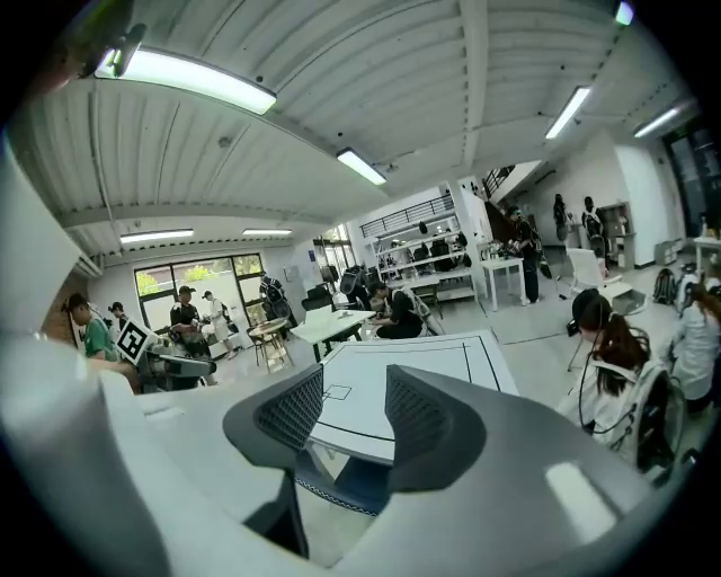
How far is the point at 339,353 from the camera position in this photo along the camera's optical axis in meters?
0.876

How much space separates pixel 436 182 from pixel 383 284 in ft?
9.024

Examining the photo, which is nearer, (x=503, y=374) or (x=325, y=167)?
(x=503, y=374)

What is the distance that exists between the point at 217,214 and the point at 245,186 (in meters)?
0.687

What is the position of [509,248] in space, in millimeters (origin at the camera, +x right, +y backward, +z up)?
(2299, -2070, 583)

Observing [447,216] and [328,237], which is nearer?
[447,216]

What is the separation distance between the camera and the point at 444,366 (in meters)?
0.535

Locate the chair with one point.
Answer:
[348, 485]

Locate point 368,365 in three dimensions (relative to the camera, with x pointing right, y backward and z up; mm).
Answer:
(44, -692, -339)

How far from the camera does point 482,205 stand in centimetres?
407.1

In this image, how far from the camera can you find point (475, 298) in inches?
112.26

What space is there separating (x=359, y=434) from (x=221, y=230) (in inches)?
174.48

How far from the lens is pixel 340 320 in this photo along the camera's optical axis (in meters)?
1.616

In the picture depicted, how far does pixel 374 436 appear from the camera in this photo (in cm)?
34.9

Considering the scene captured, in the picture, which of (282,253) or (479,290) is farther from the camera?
(282,253)

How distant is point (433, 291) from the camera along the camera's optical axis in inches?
109.61

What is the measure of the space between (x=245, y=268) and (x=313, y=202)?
122.20 inches

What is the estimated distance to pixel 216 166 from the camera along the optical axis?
4.620 feet
